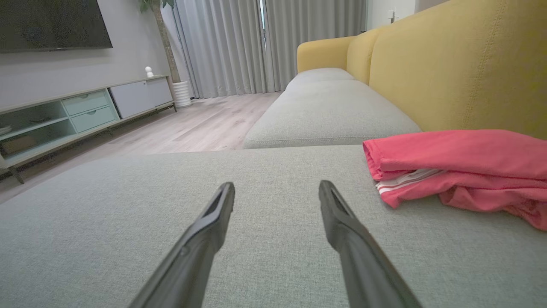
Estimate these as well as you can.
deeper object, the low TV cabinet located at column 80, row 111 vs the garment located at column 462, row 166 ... low TV cabinet
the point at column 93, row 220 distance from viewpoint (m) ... 0.29
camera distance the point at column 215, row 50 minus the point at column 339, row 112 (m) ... 2.82
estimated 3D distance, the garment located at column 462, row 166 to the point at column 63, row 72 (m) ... 2.89
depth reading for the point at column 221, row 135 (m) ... 1.81
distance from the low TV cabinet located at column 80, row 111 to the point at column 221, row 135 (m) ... 1.24
